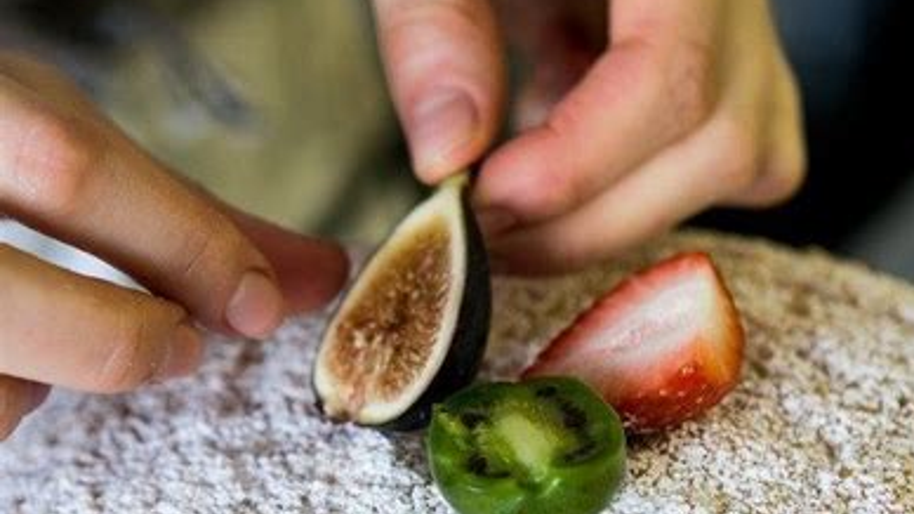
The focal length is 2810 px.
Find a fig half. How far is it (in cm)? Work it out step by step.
Pixel: (411, 319)
Edge pixels: (359, 420), (467, 175)
Span in the image = √((467 − 359)² + (420 − 175)²) = 268 px
Actual span ≈ 4.4 cm
Distance = focal length × actual span ÷ span in the image = 2810 × 4.4 ÷ 268 = 46.1 cm
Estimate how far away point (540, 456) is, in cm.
42.1
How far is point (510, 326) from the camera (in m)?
0.485
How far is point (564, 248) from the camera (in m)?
0.496
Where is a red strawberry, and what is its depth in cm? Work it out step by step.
Pixel: (656, 343)
Edge pixels: (526, 376), (738, 314)
Span in the image = √((738 − 526)² + (376 − 314)²) = 221 px
Actual span ≈ 3.6 cm
Distance = focal length × actual span ÷ span in the image = 2810 × 3.6 ÷ 221 = 45.8 cm
